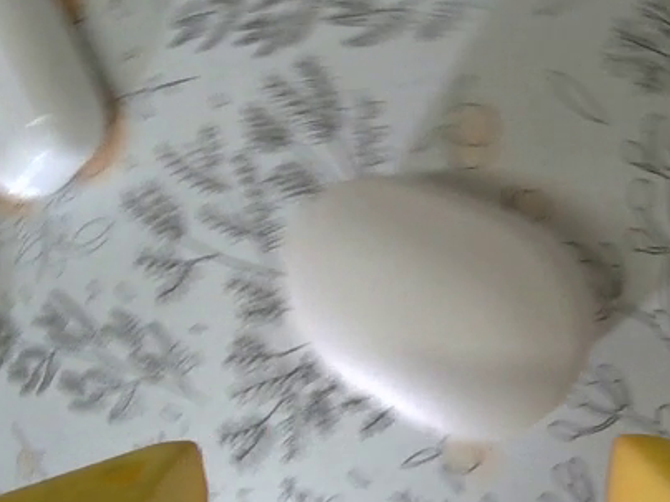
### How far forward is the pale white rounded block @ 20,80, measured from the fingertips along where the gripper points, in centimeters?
About 10.0 centimeters.

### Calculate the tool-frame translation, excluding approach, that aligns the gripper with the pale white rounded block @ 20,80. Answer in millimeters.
100 millimeters to the left, then 35 millimeters up.

